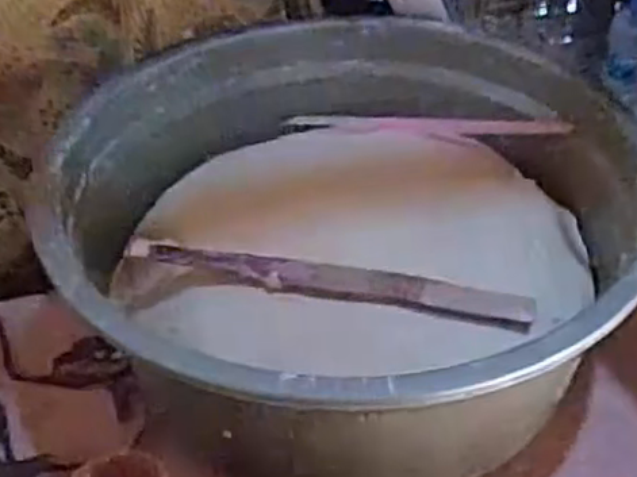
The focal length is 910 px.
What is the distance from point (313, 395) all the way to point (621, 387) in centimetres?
31.5

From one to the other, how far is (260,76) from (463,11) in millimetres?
276

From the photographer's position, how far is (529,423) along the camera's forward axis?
23.82 inches

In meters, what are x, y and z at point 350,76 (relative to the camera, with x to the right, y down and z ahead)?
(0.029, -0.135, 0.778)

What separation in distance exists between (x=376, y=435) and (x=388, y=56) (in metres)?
0.336

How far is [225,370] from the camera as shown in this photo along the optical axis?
471 mm

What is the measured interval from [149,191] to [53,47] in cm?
13.0

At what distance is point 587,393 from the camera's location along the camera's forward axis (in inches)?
26.65

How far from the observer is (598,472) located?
0.633 metres

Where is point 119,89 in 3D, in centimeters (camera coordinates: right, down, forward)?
(-14.9, -11.1, 71.6)

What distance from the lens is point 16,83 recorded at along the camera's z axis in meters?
0.742

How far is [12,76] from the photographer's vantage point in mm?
738

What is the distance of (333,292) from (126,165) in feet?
0.719

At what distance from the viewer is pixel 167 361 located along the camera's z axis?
473 mm

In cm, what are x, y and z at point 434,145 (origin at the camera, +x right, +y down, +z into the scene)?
(9.1, -7.2, 71.1)

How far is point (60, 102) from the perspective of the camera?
0.761 metres

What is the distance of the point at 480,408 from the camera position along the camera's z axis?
603mm

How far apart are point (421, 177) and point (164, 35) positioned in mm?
229
